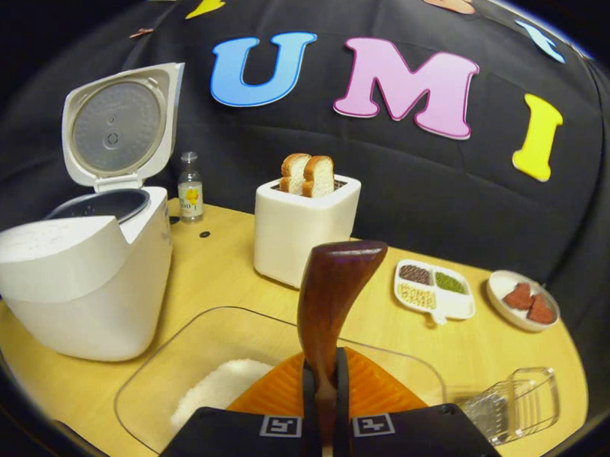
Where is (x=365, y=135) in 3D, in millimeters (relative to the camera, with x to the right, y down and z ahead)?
(150, -272, 563)

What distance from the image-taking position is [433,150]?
1.723 feet

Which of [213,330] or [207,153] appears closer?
[213,330]

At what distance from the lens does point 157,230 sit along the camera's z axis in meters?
0.287

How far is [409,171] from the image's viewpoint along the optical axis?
0.566 metres

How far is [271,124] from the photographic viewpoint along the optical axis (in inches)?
24.19

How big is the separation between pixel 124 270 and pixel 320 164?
31.7 centimetres

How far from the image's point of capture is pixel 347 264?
82 mm

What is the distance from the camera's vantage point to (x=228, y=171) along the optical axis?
2.305 feet

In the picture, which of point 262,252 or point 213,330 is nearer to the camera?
point 213,330

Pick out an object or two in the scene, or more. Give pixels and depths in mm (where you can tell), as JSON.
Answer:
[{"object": "clear rice container", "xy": [158, 377]}, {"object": "wooden spoon", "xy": [330, 293], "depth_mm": 86}]

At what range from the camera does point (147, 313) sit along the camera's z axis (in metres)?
0.224

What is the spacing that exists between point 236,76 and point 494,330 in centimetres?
92.9

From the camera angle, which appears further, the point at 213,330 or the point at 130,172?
the point at 130,172

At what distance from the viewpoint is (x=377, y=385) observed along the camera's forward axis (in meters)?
0.082

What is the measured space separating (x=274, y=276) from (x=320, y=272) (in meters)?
0.312

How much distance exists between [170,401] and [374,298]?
34.4 centimetres

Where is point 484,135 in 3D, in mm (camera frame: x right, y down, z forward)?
(460, -293, 460)
